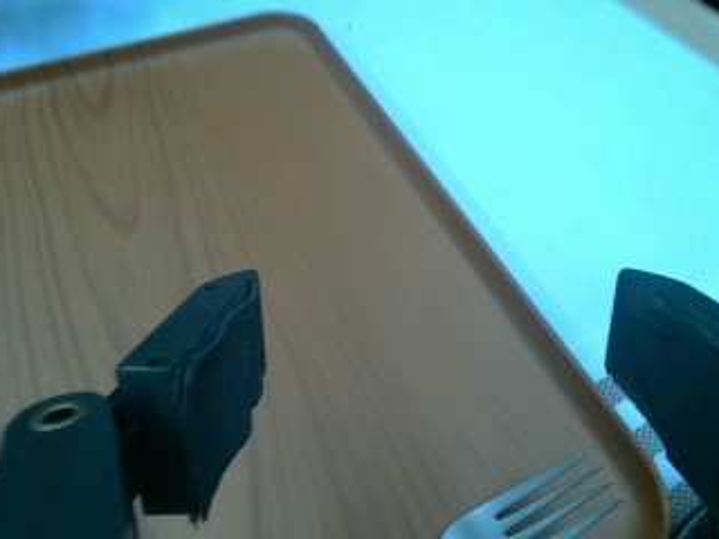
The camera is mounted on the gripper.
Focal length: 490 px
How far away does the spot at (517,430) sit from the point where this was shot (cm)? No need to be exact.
The spot at (517,430) sits about 19 cm away.
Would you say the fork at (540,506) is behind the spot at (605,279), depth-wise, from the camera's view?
nope
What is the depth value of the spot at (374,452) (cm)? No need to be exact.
18 cm from the camera.
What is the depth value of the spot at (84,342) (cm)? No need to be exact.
The spot at (84,342) sits about 22 cm away.
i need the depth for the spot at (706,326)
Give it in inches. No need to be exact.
Roughly 3 in.
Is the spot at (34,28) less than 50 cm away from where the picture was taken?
yep
